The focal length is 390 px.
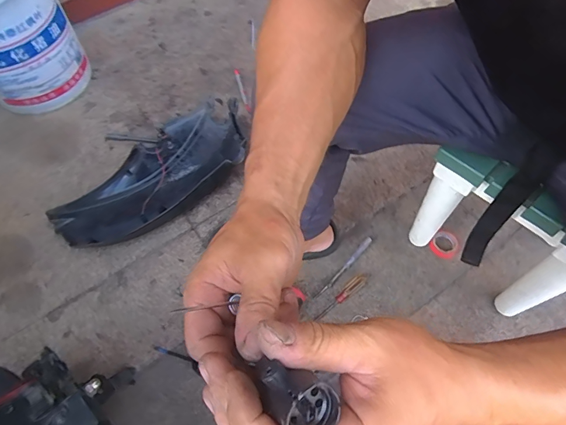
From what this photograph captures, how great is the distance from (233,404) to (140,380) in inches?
23.30

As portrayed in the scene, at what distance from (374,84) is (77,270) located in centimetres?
67.8

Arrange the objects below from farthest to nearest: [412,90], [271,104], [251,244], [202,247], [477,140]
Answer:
[202,247], [477,140], [412,90], [271,104], [251,244]

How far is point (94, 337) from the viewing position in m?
0.716

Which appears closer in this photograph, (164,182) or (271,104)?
(271,104)

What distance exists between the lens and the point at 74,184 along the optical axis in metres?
0.868

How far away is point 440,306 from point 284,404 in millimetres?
622

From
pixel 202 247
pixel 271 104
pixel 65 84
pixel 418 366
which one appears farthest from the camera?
pixel 65 84

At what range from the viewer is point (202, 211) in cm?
83.2

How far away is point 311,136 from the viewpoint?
301 millimetres

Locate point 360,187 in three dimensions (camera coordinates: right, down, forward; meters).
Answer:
(0.172, -0.055, 0.860)

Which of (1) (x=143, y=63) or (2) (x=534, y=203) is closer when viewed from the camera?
(2) (x=534, y=203)

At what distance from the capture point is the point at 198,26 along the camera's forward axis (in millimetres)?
1108

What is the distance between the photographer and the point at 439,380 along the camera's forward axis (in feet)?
0.610

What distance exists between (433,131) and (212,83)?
2.335 ft

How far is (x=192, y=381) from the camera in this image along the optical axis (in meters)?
0.687

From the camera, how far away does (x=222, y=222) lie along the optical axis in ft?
2.687

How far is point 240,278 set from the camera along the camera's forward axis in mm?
233

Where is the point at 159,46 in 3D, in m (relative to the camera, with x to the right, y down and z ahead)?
(-0.342, -0.457, 1.073)

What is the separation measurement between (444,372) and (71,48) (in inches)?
40.84

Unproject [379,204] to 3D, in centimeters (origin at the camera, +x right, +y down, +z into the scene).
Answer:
(20.7, -1.7, 83.5)

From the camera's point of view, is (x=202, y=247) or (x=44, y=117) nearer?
(x=202, y=247)

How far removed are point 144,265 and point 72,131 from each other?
0.401 metres
